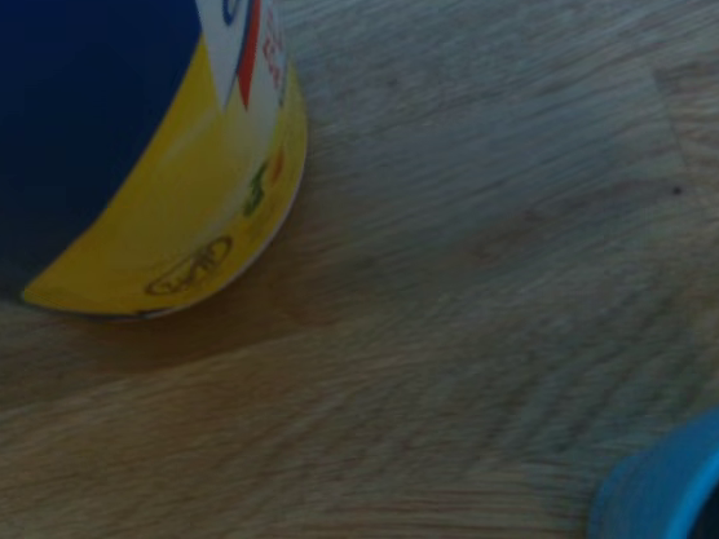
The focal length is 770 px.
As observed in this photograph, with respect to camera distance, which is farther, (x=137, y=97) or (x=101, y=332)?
(x=101, y=332)

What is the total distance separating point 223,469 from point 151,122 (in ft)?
0.41

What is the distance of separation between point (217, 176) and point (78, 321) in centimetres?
9.4

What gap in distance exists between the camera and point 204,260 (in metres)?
0.19

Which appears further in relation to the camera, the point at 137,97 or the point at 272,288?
the point at 272,288

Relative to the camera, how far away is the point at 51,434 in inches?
8.81

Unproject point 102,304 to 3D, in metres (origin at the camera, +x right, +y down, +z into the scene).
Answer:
(-0.061, 0.008, 0.185)

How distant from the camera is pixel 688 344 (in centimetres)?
22.0

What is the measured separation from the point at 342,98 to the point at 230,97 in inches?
3.85

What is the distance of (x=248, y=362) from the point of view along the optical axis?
225 mm

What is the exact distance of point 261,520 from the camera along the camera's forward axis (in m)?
0.22

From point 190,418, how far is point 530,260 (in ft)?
0.36

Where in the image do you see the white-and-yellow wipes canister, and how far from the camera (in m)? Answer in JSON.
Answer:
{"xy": [135, 129], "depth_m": 0.122}

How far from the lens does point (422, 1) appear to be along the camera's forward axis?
24.1 cm

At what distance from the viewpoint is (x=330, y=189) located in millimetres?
233

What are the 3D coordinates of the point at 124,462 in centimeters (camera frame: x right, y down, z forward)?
(-6.7, 5.5, 22.2)

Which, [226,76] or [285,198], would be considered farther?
[285,198]

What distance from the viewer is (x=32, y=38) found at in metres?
0.10
